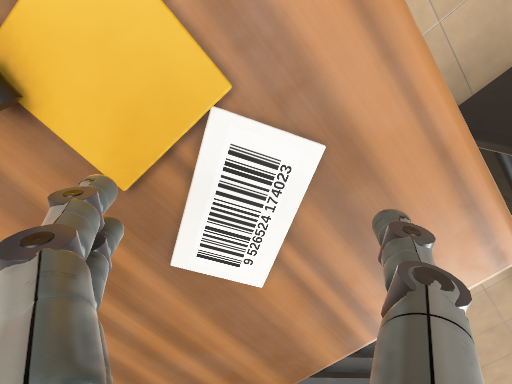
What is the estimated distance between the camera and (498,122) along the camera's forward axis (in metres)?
0.626

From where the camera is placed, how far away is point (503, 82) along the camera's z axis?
0.722 meters

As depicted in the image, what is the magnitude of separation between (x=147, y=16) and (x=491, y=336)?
6.623 feet

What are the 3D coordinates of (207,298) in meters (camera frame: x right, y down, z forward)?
(-0.043, 0.095, 0.213)

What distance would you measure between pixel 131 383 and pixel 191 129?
278mm

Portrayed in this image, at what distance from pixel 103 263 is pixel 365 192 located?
0.167m

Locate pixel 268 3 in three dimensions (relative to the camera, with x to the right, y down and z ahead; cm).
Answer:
(0.7, -10.4, 13.3)

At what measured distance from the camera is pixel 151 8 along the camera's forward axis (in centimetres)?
12.8

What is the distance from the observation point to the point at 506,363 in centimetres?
142.0

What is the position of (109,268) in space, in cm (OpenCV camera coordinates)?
(-6.7, 3.5, 10.9)

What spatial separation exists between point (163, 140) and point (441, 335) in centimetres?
15.7

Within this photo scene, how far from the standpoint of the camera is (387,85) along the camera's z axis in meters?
0.151

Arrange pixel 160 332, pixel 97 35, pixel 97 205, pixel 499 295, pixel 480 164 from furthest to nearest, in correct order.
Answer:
pixel 499 295
pixel 160 332
pixel 480 164
pixel 97 35
pixel 97 205

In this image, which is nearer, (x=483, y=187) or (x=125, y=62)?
(x=125, y=62)

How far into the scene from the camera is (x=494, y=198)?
0.184 metres

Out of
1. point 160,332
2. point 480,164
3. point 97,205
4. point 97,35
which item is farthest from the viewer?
point 160,332

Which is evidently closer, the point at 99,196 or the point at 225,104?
the point at 99,196

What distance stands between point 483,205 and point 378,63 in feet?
0.461

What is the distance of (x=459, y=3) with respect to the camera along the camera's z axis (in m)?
0.737

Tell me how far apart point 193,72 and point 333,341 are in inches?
10.47

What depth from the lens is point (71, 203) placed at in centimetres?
8.6

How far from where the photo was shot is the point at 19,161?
0.531 feet
